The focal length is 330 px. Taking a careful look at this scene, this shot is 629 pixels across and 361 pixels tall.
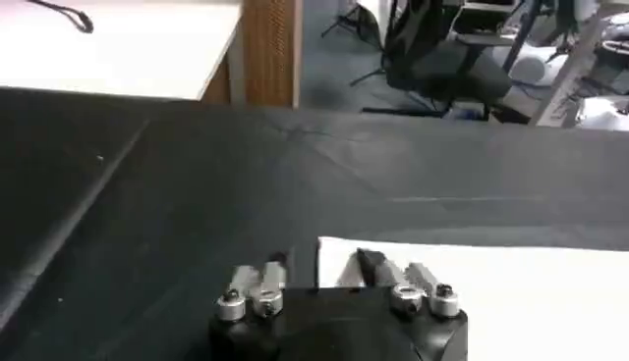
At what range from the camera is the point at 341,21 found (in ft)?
11.46

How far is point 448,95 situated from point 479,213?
1270 millimetres

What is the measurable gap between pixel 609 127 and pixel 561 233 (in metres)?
1.91

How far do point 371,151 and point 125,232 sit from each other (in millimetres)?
232

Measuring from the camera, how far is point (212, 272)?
0.22 m

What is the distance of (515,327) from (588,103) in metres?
2.09

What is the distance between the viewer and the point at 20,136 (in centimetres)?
30.9

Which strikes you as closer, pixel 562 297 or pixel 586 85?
pixel 562 297

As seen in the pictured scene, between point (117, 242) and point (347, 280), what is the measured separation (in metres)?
0.17

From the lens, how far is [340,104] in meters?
2.17

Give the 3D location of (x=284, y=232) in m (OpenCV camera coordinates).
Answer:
(-0.021, 0.040, 0.250)

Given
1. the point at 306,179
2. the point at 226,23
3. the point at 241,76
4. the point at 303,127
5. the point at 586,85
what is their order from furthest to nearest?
the point at 586,85 > the point at 241,76 > the point at 226,23 > the point at 303,127 > the point at 306,179

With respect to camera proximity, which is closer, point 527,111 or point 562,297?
point 562,297

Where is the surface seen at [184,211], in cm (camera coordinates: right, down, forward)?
(-10.2, 2.5, 25.8)

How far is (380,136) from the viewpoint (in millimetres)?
358

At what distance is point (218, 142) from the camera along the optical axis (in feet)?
1.08

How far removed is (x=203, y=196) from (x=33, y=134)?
0.637 ft

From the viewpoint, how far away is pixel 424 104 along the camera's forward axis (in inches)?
88.38

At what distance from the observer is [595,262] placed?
251mm

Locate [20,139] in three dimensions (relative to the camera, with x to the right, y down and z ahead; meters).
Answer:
(-0.278, -0.039, 0.307)

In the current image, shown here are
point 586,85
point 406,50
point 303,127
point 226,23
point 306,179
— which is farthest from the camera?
point 586,85

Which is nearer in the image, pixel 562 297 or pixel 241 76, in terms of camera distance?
pixel 562 297

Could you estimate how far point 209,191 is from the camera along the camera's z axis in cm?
27.7
